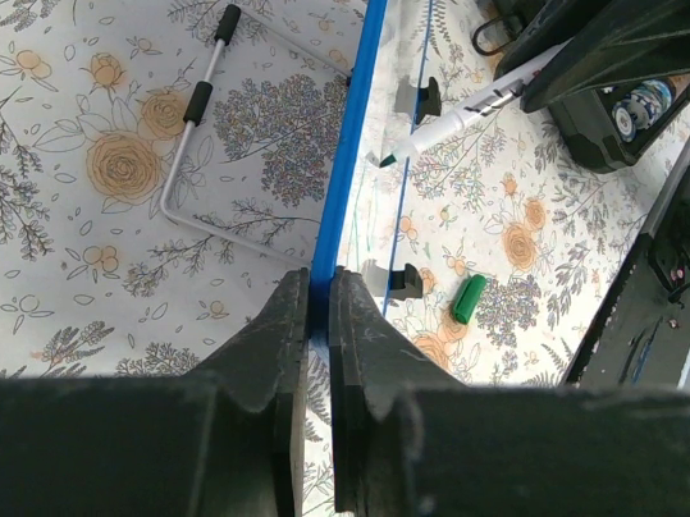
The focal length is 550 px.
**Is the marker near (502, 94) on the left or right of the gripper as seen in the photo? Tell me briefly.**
I'm going with right.

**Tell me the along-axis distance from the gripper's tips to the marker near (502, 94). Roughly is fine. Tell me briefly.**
Estimated 9 centimetres.

